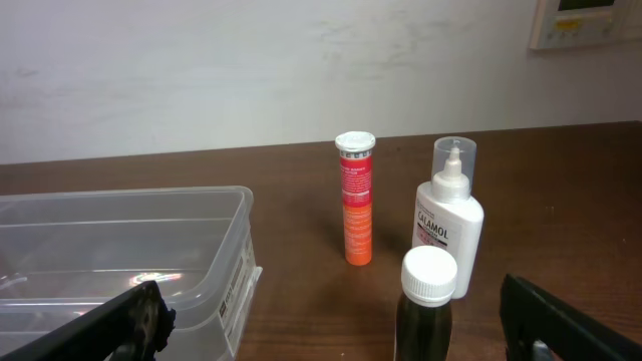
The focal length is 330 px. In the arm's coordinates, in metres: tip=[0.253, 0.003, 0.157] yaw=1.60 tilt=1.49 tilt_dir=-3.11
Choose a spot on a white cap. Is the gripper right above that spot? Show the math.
White cap: at (429, 274)
Going straight down, the gripper lands: below the image
Offset right in the image: about 0.056 m
Offset up in the image: about 0.061 m
Image right, in the arm's axes = (cos(yaw), sin(yaw)) = (cos(1.60), sin(1.60)) = (-0.029, 1.000)
Image up, in the arm's axes = (-sin(yaw), cos(yaw)) = (-1.000, -0.029)
Move = offset right * image right + offset up * image up = 0.056 * (-0.029, 1.000) + 0.061 * (-1.000, -0.029) = (-0.063, 0.054) m
New position = tip + move = (0.253, 0.003) + (-0.063, 0.054) = (0.190, 0.057) m
Distance to move = sqrt((-0.063)^2 + 0.054^2) = 0.083 m
Lined up (within 0.02 m)? 0.083 >= 0.02, so no
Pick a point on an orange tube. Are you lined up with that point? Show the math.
Orange tube: at (357, 199)
Going straight down, the gripper lands: below the image
Offset right in the image: about 0.028 m
Offset up in the image: about 0.183 m
Image right, in the arm's axes = (cos(yaw), sin(yaw)) = (cos(1.60), sin(1.60)) = (-0.029, 1.000)
Image up, in the arm's axes = (-sin(yaw), cos(yaw)) = (-1.000, -0.029)
Move = offset right * image right + offset up * image up = 0.028 * (-0.029, 1.000) + 0.183 * (-1.000, -0.029) = (-0.184, 0.023) m
New position = tip + move = (0.253, 0.003) + (-0.184, 0.023) = (0.069, 0.026) m
Distance to move = sqrt((-0.184)^2 + 0.023^2) = 0.185 m
Lined up (within 0.02 m)? 0.185 >= 0.02, so no
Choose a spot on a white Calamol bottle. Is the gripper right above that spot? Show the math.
White Calamol bottle: at (448, 221)
Going straight down, the gripper lands: below the image
Offset right in the image: about 0.094 m
Offset up in the image: about 0.136 m
Image right, in the arm's axes = (cos(yaw), sin(yaw)) = (cos(1.60), sin(1.60)) = (-0.029, 1.000)
Image up, in the arm's axes = (-sin(yaw), cos(yaw)) = (-1.000, -0.029)
Move = offset right * image right + offset up * image up = 0.094 * (-0.029, 1.000) + 0.136 * (-1.000, -0.029) = (-0.139, 0.090) m
New position = tip + move = (0.253, 0.003) + (-0.139, 0.090) = (0.114, 0.093) m
Distance to move = sqrt((-0.139)^2 + 0.090^2) = 0.166 m
Lined up (within 0.02 m)? 0.166 >= 0.02, so no
